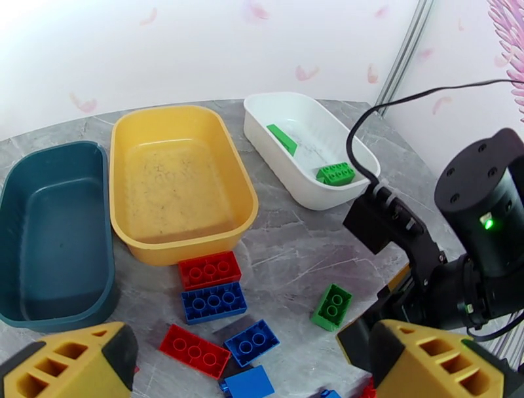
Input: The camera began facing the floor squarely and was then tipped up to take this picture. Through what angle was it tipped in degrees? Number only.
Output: 43
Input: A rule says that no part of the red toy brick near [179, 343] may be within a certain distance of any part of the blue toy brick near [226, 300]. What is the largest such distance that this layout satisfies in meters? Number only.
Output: 0.009
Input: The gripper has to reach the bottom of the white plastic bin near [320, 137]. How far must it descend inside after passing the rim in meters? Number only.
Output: 0.062
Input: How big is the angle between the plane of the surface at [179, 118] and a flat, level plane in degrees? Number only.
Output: 83
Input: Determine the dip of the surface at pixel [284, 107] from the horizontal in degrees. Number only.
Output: 80
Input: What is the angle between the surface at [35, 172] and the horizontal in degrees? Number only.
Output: 81
